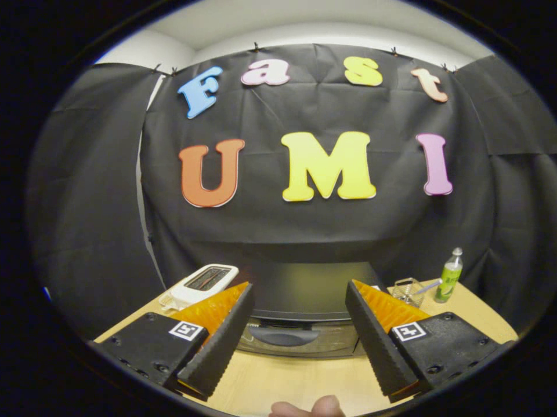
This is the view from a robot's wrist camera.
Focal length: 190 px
I want to know how far the white slot toaster located at (199, 284) is from the dark toaster oven located at (304, 295). Roughly is fine. Answer: about 26cm
I want to know how far point (264, 168) is from point (159, 240). Roughly is fine. Answer: about 66cm
I want to know how far point (366, 280) is from the green bottle located at (449, 277). Roughly is fine. Answer: about 29cm
I want to know how far point (220, 96) is from point (427, 310). Roughly is fine. Answer: about 127cm
I want to know how far point (391, 225) is from point (162, 214). Roughly is fine. Answer: about 97cm
What depth would a depth sensor at the camera report for point (162, 214)? Roughly is fine. Answer: about 75cm
how far away is the green bottle located at (449, 277) from the camera in this shot
Roughly is fine. Answer: about 31cm
What's the depth of point (220, 96) in this frame? Roughly is fine. Answer: about 71cm
